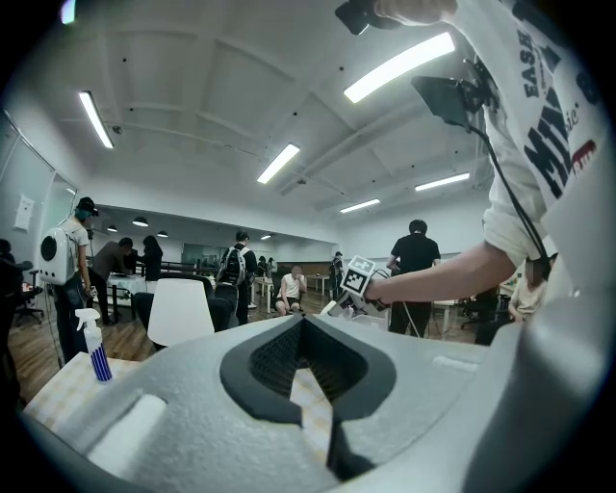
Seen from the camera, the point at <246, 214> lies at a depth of 12.0 feet.
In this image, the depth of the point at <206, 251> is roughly 17.2 feet.
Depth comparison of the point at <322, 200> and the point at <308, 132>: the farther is the point at <322, 200>.
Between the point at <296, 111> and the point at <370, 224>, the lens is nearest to the point at <296, 111>.
